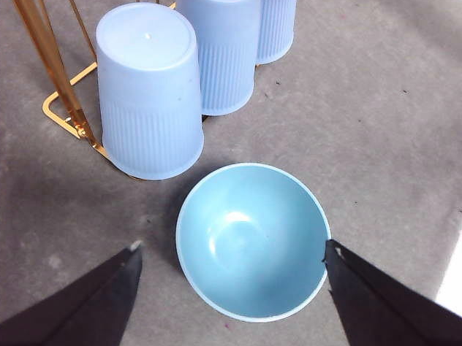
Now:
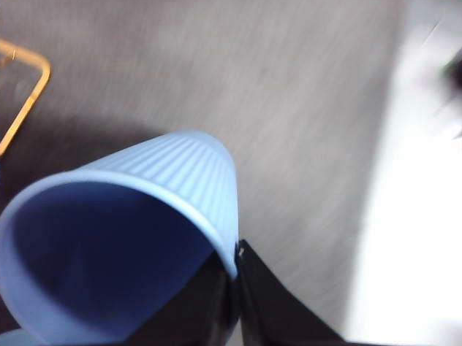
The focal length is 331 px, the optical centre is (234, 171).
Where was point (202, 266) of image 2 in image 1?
on the gripper
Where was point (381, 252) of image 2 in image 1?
out of view
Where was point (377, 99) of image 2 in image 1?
out of view
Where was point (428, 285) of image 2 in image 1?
out of view
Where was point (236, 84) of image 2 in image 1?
[386, 91]
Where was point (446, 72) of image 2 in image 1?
out of view
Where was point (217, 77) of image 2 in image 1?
[373, 83]
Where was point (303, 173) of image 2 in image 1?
[428, 161]
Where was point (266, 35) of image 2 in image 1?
[410, 66]
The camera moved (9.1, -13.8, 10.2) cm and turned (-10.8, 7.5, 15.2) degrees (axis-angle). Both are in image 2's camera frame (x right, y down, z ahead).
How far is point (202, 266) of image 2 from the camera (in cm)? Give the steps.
In image 1: it moves with the camera, so can't triangulate
Depth ≈ 10.1 cm
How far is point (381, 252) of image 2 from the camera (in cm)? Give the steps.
In image 1: out of view, so can't triangulate
Depth ≈ 28.4 cm
